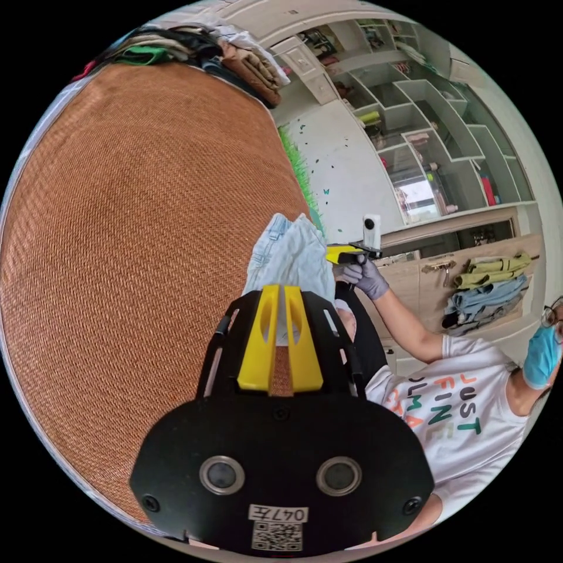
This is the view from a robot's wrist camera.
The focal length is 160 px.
Along the camera's viewing axis, the point at 200,185 is 272 mm out.
The depth of the point at 314,168 is 1765 mm.
The range from the camera to the point at 215,315 is 265 mm.
The point at 172,275 lies at roughly 216 mm from the camera.
In the comparison between the point at 196,210 and the point at 340,156, the closer to the camera is the point at 196,210.
